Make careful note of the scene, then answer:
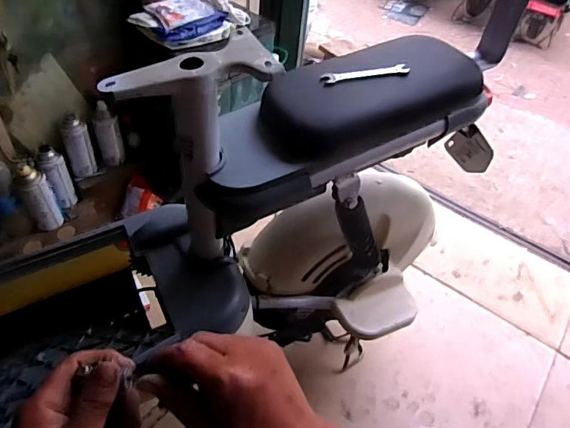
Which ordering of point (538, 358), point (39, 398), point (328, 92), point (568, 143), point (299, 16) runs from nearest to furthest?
point (39, 398)
point (328, 92)
point (538, 358)
point (299, 16)
point (568, 143)

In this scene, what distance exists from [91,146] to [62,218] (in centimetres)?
18.4

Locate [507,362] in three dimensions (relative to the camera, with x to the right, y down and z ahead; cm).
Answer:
(50.8, 33.8, 104.8)

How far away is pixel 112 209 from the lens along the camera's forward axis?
1.22 m

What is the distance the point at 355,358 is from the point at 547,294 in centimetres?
57.4

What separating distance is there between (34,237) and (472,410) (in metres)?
1.04

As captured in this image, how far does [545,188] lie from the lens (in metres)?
1.62

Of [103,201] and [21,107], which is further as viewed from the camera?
[103,201]

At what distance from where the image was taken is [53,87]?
99.2cm

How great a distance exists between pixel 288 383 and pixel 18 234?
34.26 inches

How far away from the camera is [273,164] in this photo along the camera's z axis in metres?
0.58

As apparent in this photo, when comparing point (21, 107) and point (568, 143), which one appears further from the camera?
point (568, 143)

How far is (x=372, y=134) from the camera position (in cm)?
58.9

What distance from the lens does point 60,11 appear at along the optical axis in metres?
0.94

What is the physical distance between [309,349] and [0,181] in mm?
761

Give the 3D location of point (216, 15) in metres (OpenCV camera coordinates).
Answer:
(-0.152, -0.438, 1.001)

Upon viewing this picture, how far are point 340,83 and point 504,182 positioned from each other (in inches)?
50.15

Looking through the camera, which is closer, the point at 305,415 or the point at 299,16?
the point at 305,415

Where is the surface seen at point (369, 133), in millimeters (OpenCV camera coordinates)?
(108, -103, 586)

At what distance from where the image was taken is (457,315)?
1140 millimetres

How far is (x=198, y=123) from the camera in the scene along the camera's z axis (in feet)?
1.69

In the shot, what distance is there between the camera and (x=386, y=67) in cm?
62.2

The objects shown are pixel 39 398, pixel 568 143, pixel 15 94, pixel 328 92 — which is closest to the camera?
pixel 39 398
